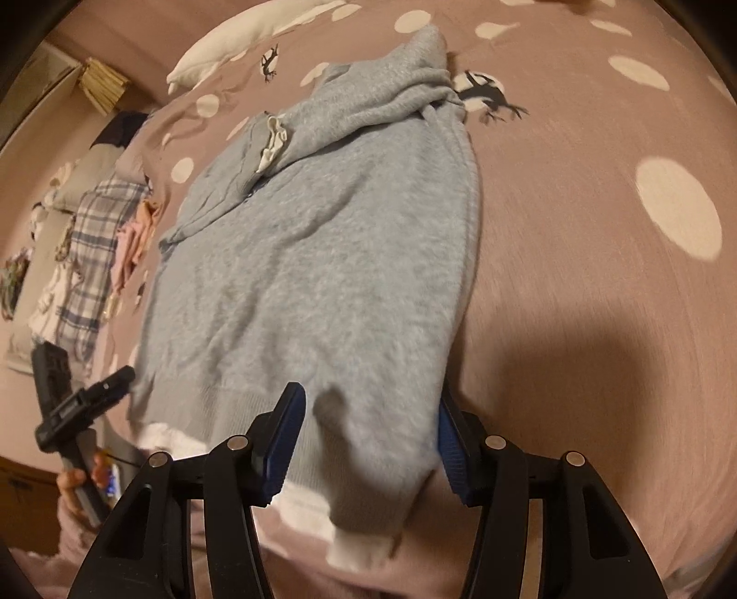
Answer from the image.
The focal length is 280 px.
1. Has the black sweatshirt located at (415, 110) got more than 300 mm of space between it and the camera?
not found
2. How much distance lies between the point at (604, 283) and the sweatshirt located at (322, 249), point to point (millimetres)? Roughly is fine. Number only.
156
